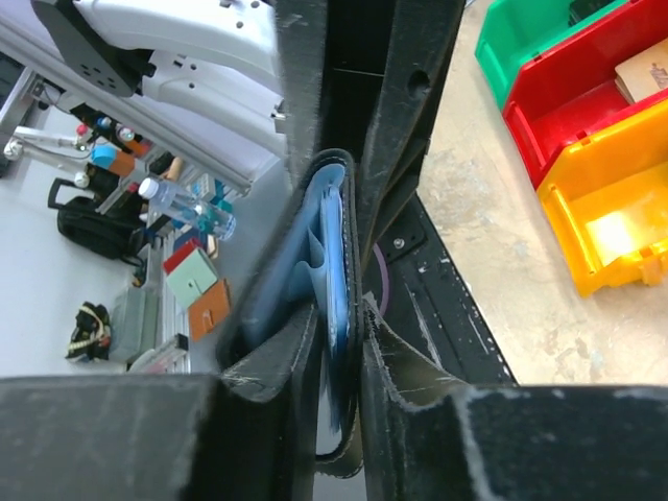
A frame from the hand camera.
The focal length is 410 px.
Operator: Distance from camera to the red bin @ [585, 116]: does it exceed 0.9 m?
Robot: no
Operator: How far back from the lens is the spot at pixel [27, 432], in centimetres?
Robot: 3.1 cm
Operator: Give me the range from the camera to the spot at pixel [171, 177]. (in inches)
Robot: 46.2 in
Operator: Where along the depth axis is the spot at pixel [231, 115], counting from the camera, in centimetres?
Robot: 42.1 cm
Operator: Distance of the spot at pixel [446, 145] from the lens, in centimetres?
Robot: 55.6 cm
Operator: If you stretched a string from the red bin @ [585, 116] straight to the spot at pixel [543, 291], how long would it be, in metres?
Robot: 0.201 m
